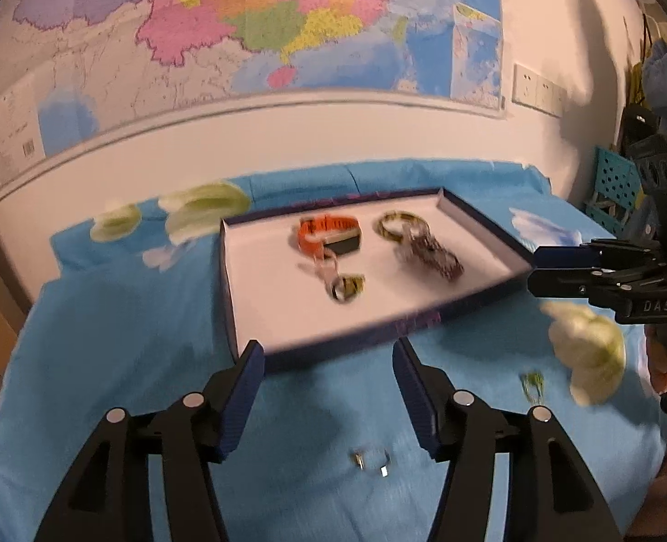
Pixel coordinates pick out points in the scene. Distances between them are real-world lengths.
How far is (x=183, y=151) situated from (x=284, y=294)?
9.46 inches

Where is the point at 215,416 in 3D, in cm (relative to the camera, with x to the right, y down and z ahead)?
(-3.4, 4.2, 6.9)

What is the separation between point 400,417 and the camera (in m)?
0.156

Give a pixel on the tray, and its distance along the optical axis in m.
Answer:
(251, 325), 0.211 m

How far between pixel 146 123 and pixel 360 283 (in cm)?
32.6

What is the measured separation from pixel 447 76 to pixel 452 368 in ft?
1.421

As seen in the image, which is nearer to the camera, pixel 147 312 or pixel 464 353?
pixel 464 353

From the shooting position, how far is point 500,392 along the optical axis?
16.3 cm

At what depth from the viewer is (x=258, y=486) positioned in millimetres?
118

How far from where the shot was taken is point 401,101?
1.183 feet

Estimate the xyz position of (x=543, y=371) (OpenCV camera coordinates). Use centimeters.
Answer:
(17.1, 8.1, 17.1)

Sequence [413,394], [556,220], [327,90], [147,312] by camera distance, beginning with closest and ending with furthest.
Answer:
[413,394] < [147,312] < [327,90] < [556,220]

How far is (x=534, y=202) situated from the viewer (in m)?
0.435

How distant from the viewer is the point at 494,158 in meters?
0.479

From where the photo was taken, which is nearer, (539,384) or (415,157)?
(539,384)

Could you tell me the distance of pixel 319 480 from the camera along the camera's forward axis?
0.407ft

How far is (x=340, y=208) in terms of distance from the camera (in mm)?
331

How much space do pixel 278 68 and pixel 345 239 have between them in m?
0.239
